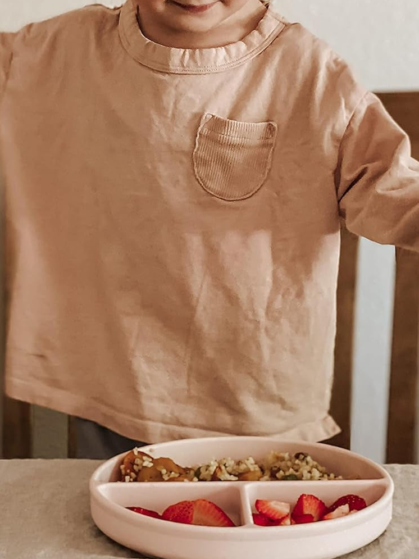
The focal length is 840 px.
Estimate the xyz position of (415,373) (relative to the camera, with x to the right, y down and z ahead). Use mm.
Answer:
(240, 110, 976)

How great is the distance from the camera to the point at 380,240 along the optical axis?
2.44 feet

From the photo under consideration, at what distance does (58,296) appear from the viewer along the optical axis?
95 centimetres

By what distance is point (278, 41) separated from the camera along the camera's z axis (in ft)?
2.81

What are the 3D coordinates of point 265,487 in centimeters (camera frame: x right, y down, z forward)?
(4, 15, 61)

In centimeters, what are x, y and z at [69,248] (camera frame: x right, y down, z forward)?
(-15, -3, 93)

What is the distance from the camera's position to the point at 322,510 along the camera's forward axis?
1.95 feet

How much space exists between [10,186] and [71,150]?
0.09 m

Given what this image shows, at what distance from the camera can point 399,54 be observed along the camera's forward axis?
39.1 inches

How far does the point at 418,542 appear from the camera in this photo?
0.59 m

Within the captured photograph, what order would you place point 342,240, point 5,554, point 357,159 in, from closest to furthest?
point 5,554 → point 357,159 → point 342,240

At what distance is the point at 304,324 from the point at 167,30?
0.34 m

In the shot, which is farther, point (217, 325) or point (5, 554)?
point (217, 325)

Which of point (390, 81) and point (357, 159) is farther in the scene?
point (390, 81)

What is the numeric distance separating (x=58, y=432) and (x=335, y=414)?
0.36m

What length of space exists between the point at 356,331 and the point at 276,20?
0.41 m

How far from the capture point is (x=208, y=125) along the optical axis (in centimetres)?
85

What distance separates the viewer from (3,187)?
102 cm

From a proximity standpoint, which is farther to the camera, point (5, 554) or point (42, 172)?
point (42, 172)

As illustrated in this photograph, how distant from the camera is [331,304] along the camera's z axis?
35.7 inches

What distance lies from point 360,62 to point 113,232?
367 millimetres

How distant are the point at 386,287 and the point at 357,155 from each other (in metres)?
0.29

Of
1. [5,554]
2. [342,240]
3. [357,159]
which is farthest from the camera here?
[342,240]
